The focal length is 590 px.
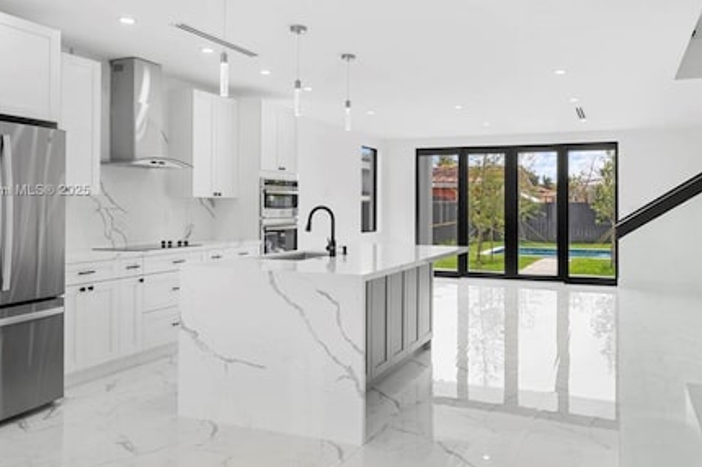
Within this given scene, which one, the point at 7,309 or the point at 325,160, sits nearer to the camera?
the point at 7,309

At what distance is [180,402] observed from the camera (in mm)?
3733

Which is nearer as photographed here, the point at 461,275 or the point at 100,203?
the point at 100,203

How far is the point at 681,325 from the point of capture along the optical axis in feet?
19.4

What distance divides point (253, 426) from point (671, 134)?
767 cm

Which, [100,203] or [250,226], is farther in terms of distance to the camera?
[250,226]

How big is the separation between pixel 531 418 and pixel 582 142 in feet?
21.4

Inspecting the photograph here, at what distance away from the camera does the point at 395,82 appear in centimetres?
561

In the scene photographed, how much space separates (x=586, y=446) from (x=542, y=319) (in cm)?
349

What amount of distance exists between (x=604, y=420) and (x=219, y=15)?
3.43 meters

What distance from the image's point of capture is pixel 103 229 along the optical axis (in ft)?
16.9

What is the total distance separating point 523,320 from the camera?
6356 millimetres

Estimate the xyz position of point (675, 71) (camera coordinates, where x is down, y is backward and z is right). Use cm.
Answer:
(-140, -476, 280)

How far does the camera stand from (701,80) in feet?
17.0

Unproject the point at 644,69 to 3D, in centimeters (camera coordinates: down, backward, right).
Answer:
(-142, -482, 255)

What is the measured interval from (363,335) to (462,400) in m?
1.05

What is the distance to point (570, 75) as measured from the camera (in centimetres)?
516

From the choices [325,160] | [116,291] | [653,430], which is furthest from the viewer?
[325,160]

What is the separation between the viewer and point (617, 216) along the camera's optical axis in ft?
29.4

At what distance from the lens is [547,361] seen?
4.72 m

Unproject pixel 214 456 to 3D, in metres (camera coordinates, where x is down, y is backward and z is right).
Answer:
(1.11, -3.11, -0.67)

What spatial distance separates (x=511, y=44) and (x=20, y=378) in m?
3.92

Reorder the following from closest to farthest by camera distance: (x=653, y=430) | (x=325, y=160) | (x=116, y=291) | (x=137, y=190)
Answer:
(x=653, y=430)
(x=116, y=291)
(x=137, y=190)
(x=325, y=160)
